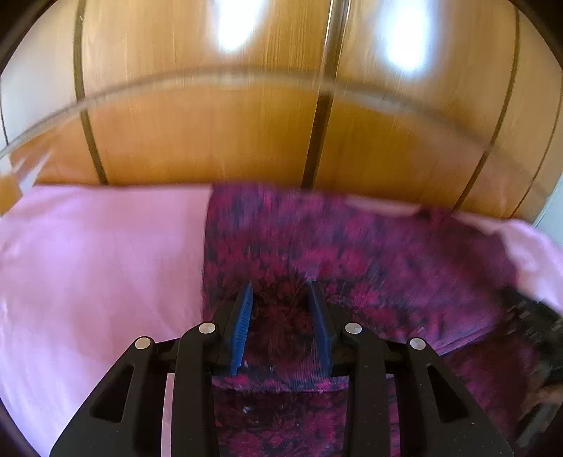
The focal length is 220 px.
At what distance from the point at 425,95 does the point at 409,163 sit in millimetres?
130

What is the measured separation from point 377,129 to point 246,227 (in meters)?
0.261

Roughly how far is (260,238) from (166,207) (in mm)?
170

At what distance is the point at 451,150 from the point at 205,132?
1.420 feet

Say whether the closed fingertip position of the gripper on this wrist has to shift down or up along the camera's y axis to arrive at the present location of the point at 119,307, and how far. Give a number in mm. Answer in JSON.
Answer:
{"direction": "down", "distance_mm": 31}

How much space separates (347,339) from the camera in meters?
0.072

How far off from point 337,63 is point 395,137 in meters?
0.149

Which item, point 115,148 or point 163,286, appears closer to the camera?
point 163,286

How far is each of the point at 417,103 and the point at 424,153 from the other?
96 millimetres

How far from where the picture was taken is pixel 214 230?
0.160 m

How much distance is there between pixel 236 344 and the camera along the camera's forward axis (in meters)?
0.073

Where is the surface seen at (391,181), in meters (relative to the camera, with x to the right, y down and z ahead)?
(0.198, -0.095, 0.347)

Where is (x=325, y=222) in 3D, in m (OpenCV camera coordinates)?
(0.035, -0.009, 0.169)

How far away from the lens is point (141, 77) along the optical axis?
19.3 centimetres

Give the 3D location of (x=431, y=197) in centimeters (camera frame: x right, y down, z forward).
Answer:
(31.2, -7.8, 36.7)

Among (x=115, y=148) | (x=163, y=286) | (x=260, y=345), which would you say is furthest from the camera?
(x=115, y=148)

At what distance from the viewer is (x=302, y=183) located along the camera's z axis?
0.350 metres

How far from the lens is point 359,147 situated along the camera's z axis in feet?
0.995

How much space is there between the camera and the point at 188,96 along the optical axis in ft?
0.769

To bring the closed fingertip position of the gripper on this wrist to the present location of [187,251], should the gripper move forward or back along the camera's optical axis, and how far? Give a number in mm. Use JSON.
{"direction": "forward", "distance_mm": 75}

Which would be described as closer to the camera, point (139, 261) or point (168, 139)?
point (139, 261)

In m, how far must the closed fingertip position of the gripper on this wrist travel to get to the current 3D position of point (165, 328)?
0.100

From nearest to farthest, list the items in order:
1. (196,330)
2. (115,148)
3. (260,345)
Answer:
(196,330), (260,345), (115,148)

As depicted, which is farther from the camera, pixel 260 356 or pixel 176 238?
pixel 176 238

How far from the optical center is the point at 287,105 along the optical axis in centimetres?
25.8

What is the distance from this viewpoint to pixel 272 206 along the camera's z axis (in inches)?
6.84

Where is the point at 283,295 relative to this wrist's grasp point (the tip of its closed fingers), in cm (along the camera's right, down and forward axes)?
(0.2, 0.3, 0.0)
